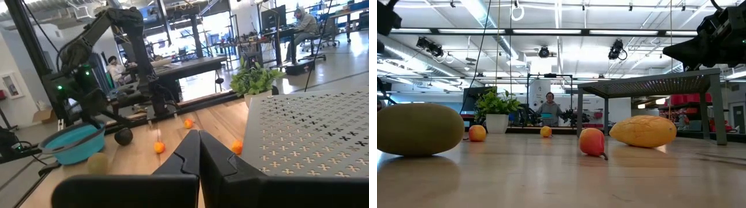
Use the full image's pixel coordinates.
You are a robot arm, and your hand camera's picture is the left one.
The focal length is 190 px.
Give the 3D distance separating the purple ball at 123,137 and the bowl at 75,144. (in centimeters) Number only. 13.4
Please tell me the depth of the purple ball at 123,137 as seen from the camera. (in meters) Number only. 0.604
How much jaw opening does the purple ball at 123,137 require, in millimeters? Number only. 54
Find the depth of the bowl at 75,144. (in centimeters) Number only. 53.0
